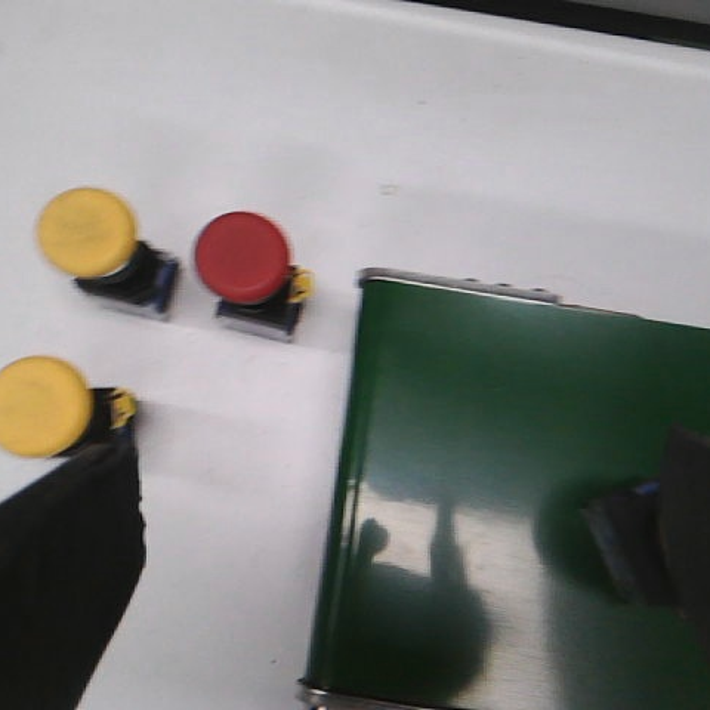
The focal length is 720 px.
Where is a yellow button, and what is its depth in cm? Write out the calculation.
Position in the image: (85, 225)
Opposite edges: (87, 188), (87, 277)
Apparent size = 277 - 188 = 89 px
Real size: about 3.7 cm
Distance = focal length * real size / apparent size = 720 * 3.7 / 89 = 29.9 cm
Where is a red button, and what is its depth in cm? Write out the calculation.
Position in the image: (243, 255)
Opposite edges: (195, 257), (289, 257)
Apparent size = 289 - 195 = 94 px
Real size: about 3.6 cm
Distance = focal length * real size / apparent size = 720 * 3.6 / 94 = 27.6 cm
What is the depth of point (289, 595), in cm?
31.7
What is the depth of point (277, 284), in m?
0.28
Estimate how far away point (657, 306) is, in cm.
36.5
